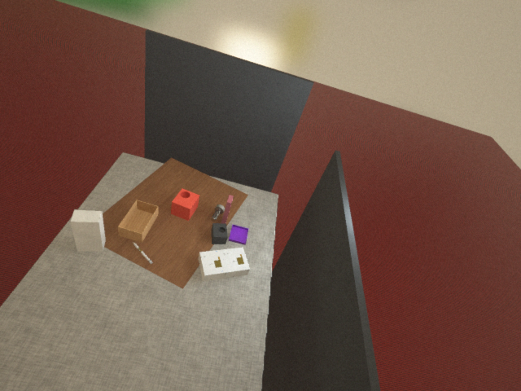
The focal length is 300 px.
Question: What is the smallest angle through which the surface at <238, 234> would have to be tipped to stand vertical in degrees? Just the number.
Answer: 90

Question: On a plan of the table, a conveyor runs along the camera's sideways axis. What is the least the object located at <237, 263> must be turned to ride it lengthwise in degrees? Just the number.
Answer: 18

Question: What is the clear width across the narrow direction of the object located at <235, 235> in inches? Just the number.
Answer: 2.4

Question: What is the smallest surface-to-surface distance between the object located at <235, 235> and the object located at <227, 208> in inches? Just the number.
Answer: 1.0

